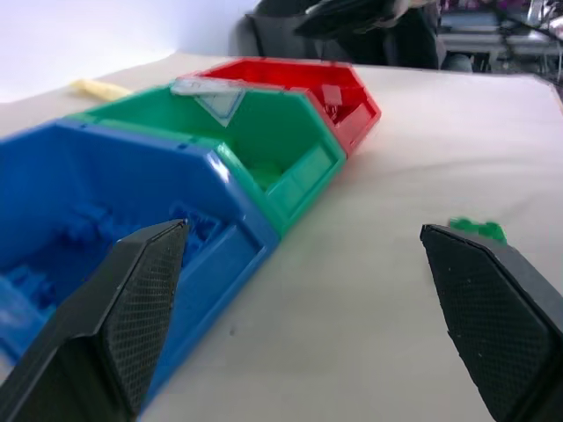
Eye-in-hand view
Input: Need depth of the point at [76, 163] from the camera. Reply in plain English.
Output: I'd say 10.2 inches.
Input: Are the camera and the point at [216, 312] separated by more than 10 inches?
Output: No.
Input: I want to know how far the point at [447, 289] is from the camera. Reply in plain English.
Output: That's 3.4 inches.
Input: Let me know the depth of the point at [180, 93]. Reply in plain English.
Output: It's roughly 13.0 inches from the lens.
